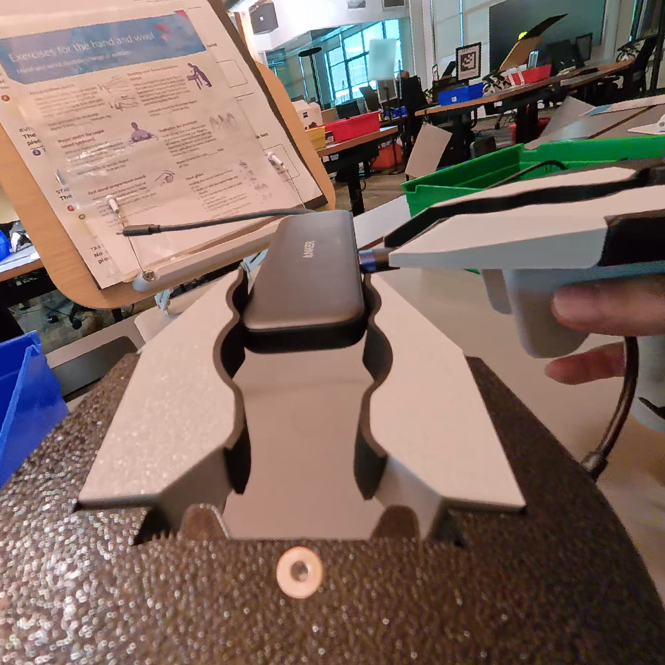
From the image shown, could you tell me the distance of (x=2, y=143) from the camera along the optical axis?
320 mm

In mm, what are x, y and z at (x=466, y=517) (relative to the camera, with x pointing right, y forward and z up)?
(21, 64, -30)

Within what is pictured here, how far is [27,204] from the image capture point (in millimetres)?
325

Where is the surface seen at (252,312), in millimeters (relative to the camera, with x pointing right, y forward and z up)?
(-26, 116, 7)

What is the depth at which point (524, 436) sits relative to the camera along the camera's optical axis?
0.08 metres

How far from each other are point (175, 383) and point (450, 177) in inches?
20.91

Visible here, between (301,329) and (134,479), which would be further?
(301,329)

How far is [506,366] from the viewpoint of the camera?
0.31m

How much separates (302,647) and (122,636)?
0.070ft

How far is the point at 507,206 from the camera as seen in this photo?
155 mm

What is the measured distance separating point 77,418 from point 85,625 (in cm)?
4.0

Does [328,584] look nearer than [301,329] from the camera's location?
Yes

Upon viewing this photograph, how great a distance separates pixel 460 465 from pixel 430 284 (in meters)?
0.40

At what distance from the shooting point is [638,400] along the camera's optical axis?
6.84 inches

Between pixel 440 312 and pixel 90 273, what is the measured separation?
1.147ft

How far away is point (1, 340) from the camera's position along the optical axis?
633 mm

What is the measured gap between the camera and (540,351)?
152mm

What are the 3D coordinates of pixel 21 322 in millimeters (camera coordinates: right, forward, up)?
(-2546, 2860, 91)

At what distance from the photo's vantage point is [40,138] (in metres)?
0.34

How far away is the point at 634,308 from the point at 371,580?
0.424ft
